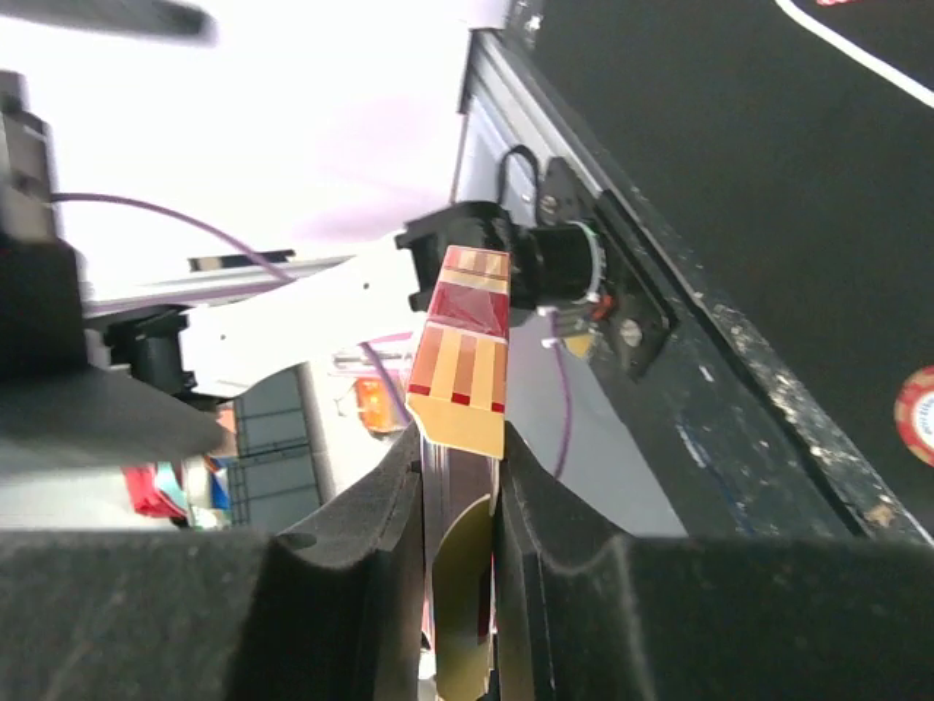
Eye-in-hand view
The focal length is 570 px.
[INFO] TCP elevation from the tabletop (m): 0.210
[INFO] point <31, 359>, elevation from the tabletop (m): 0.321
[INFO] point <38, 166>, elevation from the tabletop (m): 0.308
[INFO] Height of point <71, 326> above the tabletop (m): 0.310
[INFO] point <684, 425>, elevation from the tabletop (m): 0.000
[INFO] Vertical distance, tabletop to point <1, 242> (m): 0.319
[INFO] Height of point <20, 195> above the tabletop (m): 0.313
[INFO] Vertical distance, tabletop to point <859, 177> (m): 0.000
